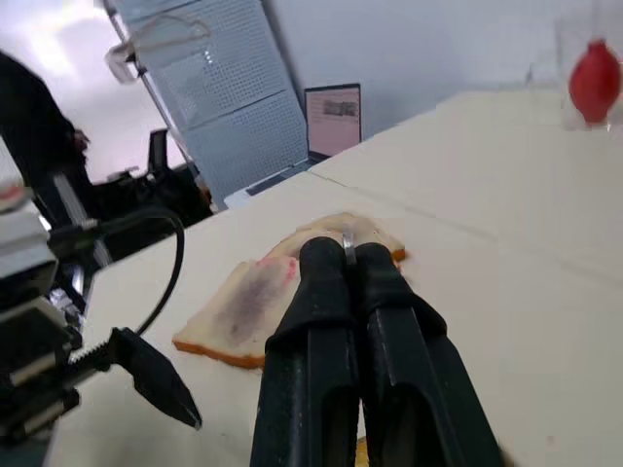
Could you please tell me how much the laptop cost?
I'm sorry, but the laptop's price can't be told from this photo.

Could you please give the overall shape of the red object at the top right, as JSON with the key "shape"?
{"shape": "rounded, with a narrower top"}

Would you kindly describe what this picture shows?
A black gripper reaches towards slices of bread with dark and reddish smears on a pale tabletop, with an open laptop, a perforated panel and a red object in the background.

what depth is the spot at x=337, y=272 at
8.3 centimetres

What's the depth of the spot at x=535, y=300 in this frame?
26.4 centimetres

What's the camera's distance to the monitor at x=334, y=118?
109.2 centimetres

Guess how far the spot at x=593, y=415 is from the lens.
18.8 centimetres

